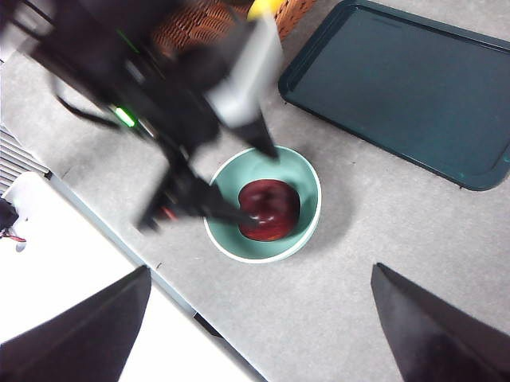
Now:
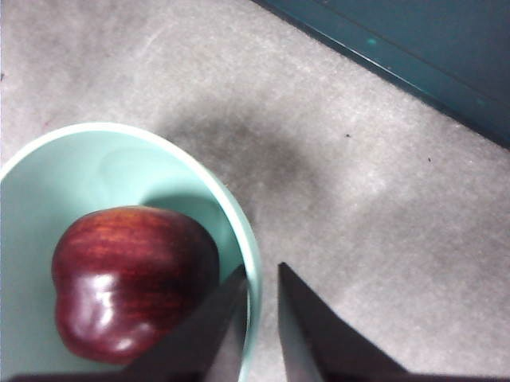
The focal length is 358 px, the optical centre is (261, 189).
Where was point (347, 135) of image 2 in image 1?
[353, 162]
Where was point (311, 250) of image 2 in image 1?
[339, 207]
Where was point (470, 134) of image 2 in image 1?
[402, 160]
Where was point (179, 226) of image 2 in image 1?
[288, 185]
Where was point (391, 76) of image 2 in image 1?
[370, 140]
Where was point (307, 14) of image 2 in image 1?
[337, 119]
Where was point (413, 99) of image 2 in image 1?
[379, 148]
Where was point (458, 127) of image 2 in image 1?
[397, 158]
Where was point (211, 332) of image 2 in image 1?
on the gripper
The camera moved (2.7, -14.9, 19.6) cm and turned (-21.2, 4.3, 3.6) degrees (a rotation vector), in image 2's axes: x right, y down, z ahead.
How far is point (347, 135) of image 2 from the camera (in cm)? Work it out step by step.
In image 1: (353, 162)
Lens distortion: small
Without the rotation = (353, 162) rotated by (21.2, -4.3, -3.6) degrees = (326, 14)
Disparity in y = 14 − 135 = -121 px
Pixels from centre = 14 − 189 = -175 px
Depth = (focal length × move down − pixels from centre × move ahead) / disparity = (358 × (-14.9) − (-175) × 19.6) / (-121) = (-5334.2 − (-3430)) / (-121) = -1904.2 / (-121) = 15.7 cm
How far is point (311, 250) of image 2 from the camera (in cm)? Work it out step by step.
In image 1: (339, 207)
Lens distortion: small
Without the rotation = (339, 207) rotated by (21.2, -4.3, -3.6) degrees = (311, 67)
Disparity in y = 67 − 250 = -183 px
Pixels from centre = 67 − 189 = -122 px
Depth = (focal length × move down − pixels from centre × move ahead) / disparity = (358 × (-14.9) − (-122) × 19.6) / (-183) = (-5334.2 − (-2391.2)) / (-183) = -2943 / (-183) = 16.1 cm
